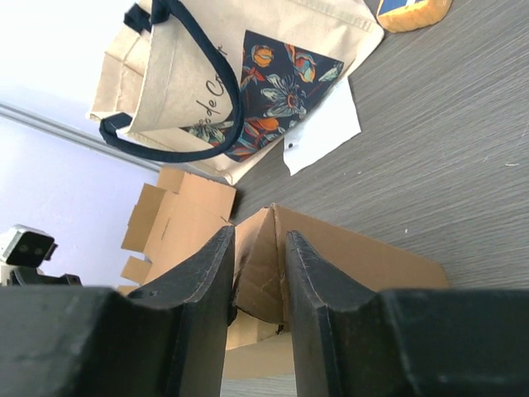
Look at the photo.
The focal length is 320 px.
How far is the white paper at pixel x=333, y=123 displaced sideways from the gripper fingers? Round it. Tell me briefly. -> My estimate is 9 centimeters right.
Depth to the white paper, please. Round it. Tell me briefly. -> Around 41 centimeters.
